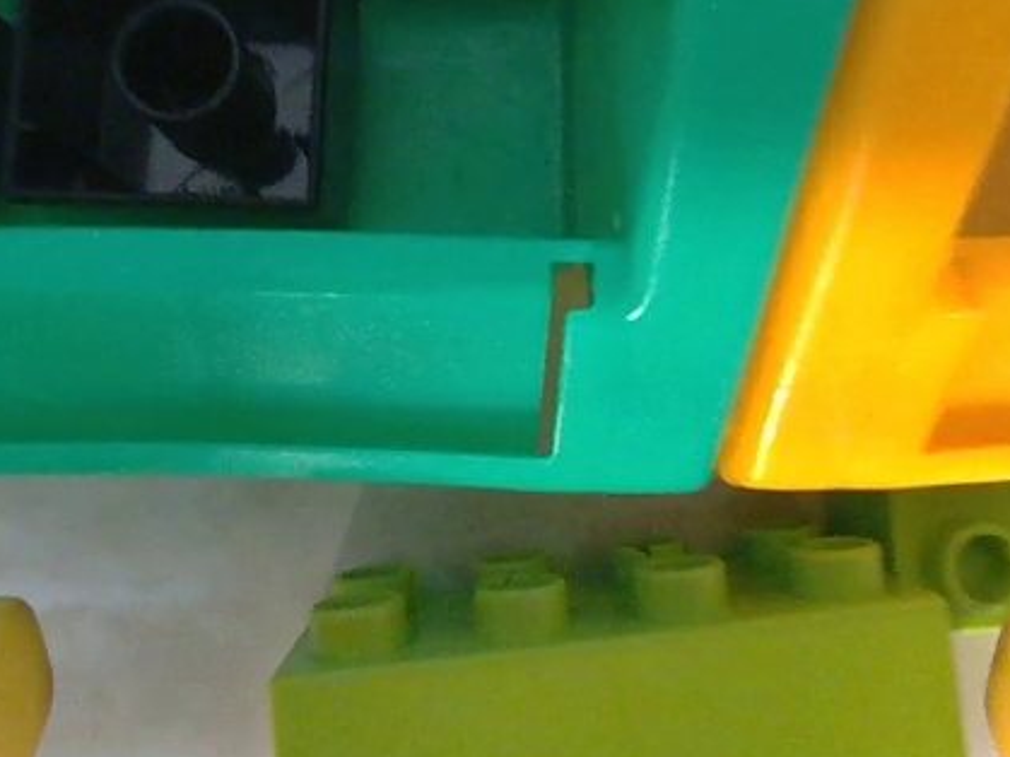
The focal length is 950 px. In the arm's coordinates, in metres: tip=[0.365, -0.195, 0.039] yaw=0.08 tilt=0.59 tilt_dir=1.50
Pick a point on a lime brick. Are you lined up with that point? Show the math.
Lime brick: at (623, 712)
Going straight down, the gripper lands at: (517, 655)
Offset right in the picture ≈ 0.009 m
Offset up in the picture ≈ -0.003 m
Picture right, in the arm's axes = (cos(yaw), sin(yaw)) = (cos(0.08), sin(0.08)) = (0.997, 0.080)
Picture up, in the arm's axes = (-sin(yaw), cos(yaw)) = (-0.080, 0.997)
Move = offset right · picture right + offset up · picture up = 0.009 · (0.997, 0.080) + (-0.003) · (-0.080, 0.997) = (0.009, -0.002) m
New position = tip + move = (0.365, -0.195) + (0.009, -0.002) = (0.374, -0.197) m
Length of the move = √(0.009² + (-0.002)²) = 0.009 m
Lined up (within 0.02 m)? 0.009 < 0.02, so yes
